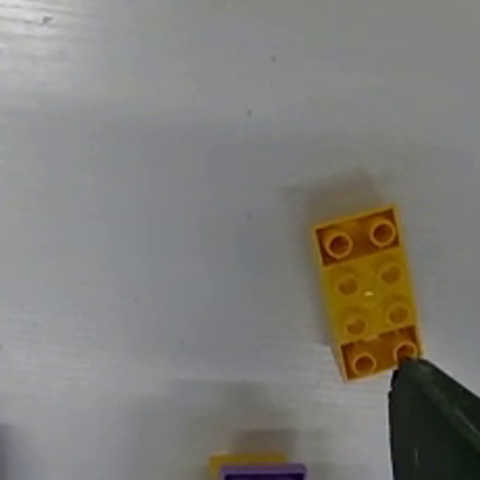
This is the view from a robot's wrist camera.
If I'm looking through this camera, how far away is the orange-yellow lego at x=358, y=248 (cm)? 29.3 centimetres.
Longest visible extent of the orange-yellow lego at x=358, y=248 (cm)? 6.0 centimetres.
open gripper how much for the orange-yellow lego at x=358, y=248 (cm)? 3.2 centimetres.
